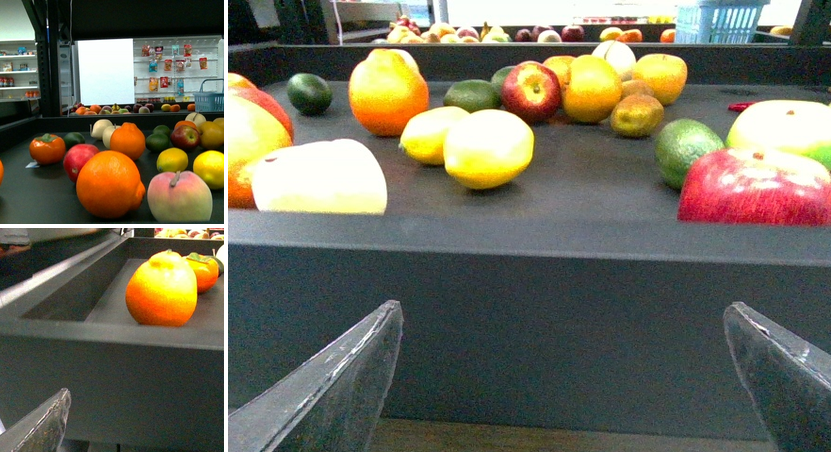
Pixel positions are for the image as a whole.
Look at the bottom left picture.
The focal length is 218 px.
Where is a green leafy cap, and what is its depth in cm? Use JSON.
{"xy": [198, 257], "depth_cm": 40.8}
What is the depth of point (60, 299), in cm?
22.2
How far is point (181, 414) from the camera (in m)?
0.159
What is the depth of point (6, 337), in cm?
13.9
